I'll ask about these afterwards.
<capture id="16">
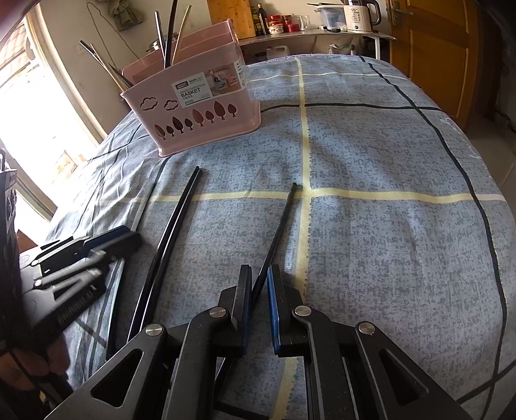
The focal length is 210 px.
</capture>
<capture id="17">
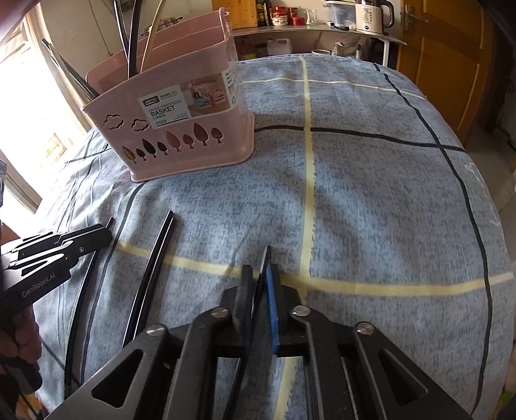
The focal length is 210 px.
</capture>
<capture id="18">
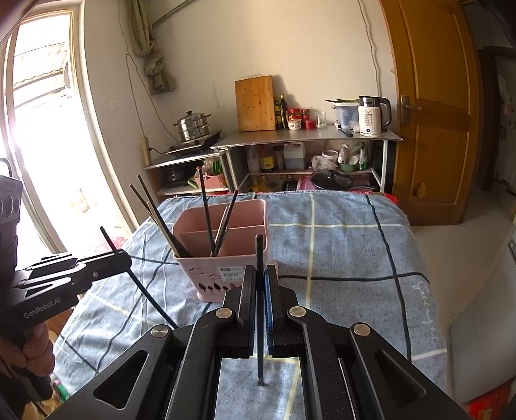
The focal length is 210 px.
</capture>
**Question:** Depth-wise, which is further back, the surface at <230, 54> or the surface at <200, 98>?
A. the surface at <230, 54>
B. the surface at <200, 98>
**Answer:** B.

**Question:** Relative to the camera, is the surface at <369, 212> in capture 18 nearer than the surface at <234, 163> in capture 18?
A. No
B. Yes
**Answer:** B.

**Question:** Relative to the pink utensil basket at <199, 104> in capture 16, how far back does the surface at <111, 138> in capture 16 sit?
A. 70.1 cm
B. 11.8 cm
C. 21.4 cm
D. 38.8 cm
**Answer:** C.

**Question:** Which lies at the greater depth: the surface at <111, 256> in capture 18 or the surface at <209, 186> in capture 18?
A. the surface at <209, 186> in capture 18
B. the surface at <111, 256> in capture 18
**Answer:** A.

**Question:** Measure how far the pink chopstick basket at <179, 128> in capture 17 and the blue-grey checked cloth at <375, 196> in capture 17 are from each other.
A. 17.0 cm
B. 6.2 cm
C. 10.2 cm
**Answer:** A.

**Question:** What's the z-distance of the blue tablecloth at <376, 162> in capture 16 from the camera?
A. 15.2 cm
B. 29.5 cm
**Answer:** A.

